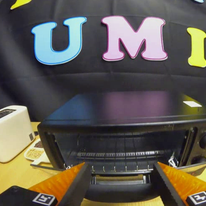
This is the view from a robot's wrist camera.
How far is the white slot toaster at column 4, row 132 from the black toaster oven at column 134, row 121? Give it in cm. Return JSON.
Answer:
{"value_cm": 41.5}
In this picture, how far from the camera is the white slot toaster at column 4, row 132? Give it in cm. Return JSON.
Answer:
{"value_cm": 36.1}
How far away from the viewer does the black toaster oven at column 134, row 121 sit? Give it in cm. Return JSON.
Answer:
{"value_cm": 20.6}
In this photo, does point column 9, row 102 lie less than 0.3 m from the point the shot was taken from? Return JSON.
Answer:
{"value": false}
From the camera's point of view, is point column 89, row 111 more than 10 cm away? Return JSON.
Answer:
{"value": true}
